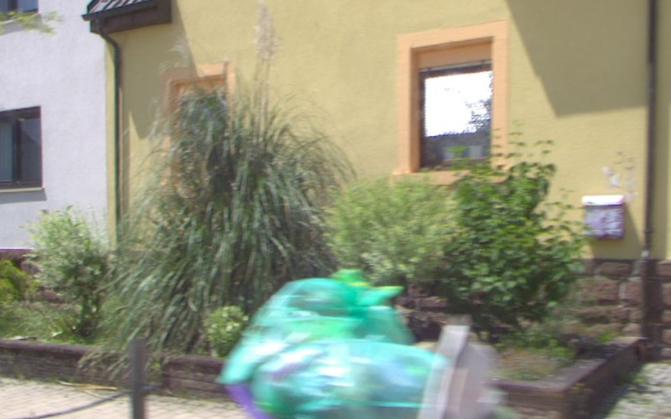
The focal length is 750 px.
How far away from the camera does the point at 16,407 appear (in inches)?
269

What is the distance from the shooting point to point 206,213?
805 cm

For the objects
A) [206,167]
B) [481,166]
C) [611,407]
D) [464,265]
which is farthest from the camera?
[206,167]

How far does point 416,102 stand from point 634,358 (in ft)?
12.4

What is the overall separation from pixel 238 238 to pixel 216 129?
1.36 meters

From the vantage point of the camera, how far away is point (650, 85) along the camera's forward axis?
25.4 ft

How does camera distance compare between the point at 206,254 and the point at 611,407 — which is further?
the point at 206,254

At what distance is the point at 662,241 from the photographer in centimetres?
768

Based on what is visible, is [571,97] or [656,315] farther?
[571,97]

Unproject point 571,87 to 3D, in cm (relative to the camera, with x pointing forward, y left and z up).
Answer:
(820, -254, 124)

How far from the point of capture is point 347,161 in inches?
372

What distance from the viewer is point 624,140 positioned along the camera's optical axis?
7881 millimetres

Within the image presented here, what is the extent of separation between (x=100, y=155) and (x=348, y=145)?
4.46 metres

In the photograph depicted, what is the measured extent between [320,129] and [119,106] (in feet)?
11.8

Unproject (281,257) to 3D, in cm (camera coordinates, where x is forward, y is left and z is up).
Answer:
(780, 57, -48)

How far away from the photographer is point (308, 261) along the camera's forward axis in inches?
304

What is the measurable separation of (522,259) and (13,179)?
10195 mm

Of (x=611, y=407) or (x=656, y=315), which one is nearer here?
(x=611, y=407)

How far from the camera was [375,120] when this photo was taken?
9370 millimetres

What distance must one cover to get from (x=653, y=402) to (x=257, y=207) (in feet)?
13.2

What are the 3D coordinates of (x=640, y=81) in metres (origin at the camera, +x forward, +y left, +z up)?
(7.85, -3.12, 1.25)

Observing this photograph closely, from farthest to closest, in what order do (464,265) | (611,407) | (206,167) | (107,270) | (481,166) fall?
(107,270) → (206,167) → (481,166) → (464,265) → (611,407)

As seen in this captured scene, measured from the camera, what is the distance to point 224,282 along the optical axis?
24.0 ft
